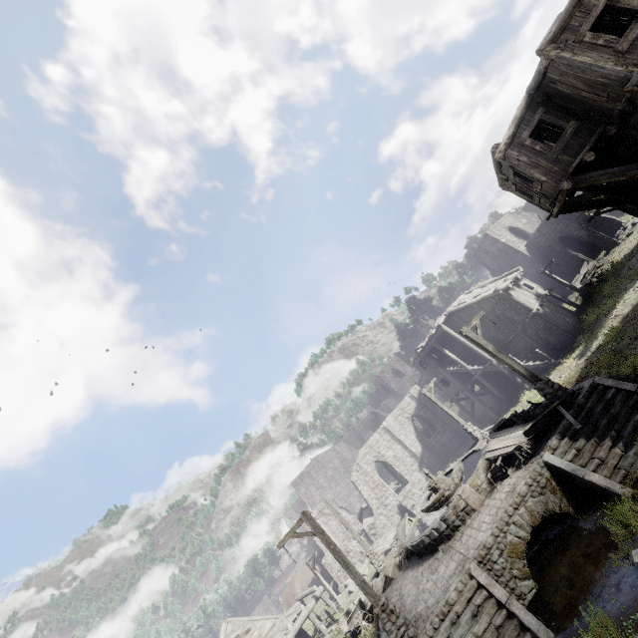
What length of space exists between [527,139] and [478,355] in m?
23.5

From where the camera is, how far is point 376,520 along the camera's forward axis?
107 feet

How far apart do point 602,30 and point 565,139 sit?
3511 mm

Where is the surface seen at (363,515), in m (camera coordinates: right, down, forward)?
(4.88, 21.68, 35.12)

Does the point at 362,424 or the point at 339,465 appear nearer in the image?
the point at 339,465

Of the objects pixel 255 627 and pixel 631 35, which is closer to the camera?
pixel 631 35

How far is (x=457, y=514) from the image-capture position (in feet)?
42.6

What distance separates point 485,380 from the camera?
29.8m

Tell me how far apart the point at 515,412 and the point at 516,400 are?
49.3ft

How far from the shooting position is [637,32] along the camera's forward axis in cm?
880

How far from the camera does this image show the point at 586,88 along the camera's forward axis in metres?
10.1

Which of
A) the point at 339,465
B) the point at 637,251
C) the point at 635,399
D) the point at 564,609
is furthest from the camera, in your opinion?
the point at 339,465

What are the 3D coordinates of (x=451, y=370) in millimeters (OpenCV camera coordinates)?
(13289, 5165, 32094)

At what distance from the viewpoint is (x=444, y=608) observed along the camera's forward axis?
9.34m

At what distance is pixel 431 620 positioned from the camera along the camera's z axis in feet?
30.6

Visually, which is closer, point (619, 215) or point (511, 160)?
point (511, 160)

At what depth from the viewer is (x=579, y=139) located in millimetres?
11375

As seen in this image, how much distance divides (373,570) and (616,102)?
35306 mm

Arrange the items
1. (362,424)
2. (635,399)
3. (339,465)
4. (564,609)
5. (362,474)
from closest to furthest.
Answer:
1. (564,609)
2. (635,399)
3. (362,474)
4. (339,465)
5. (362,424)

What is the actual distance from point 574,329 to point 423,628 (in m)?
24.6

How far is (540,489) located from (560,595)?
9.11ft

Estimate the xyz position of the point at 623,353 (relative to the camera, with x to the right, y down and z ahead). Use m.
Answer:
(15.51, 1.75, 16.25)

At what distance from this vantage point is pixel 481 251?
41125 mm
